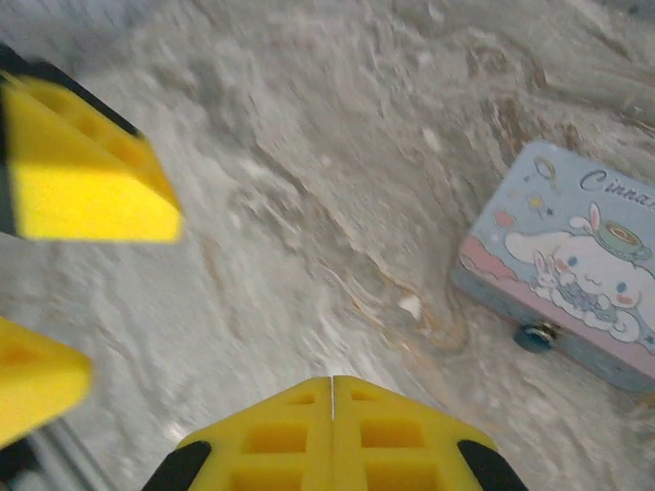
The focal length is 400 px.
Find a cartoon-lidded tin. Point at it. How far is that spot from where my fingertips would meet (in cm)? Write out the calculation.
Where the fingertips would meet: at (333, 396), depth: about 9.4 cm
Cartoon-lidded tin: at (556, 255), depth: about 29.1 cm
Ahead = object depth - fingertip depth = 29.1 - 9.4 = 19.7 cm
Right of the fingertips: about 16.5 cm
Down from the fingertips: about -2.8 cm
Distance = sqrt(ahead^2 + right^2 + down^2) = sqrt(19.7^2 + 16.5^2 + (-2.8)^2) = 25.8 cm
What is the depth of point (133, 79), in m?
0.518
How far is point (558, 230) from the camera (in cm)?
29.6
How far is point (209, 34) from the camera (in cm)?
52.5
